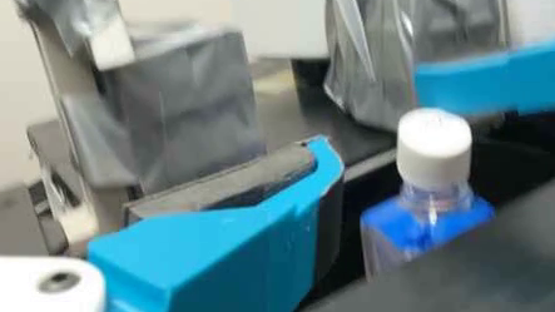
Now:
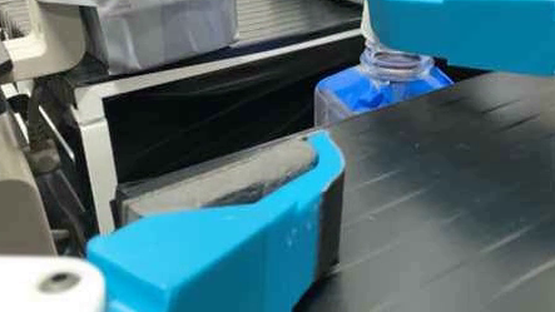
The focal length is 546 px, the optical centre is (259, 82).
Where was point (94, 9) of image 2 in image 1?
[138, 186]
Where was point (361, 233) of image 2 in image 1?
out of view
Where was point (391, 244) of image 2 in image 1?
out of view
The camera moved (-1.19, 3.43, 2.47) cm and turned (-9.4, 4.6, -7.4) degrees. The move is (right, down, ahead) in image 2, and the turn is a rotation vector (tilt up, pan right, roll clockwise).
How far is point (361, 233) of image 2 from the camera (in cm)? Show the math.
In image 1: out of view, so can't triangulate
Estimated depth ≈ 16.9 cm
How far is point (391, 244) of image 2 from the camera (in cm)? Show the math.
In image 1: out of view, so can't triangulate
Estimated depth ≈ 16.4 cm
